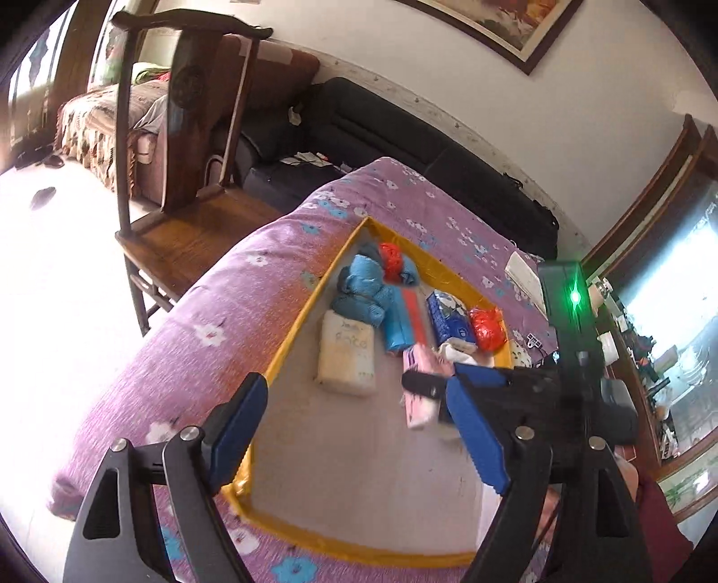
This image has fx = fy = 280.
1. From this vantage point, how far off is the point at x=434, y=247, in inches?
~17.2 in
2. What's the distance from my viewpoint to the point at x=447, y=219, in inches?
~23.7 in
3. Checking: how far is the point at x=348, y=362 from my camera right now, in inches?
~8.1 in
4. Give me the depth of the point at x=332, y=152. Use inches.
~54.1 in
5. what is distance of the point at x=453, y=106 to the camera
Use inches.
~52.1 in
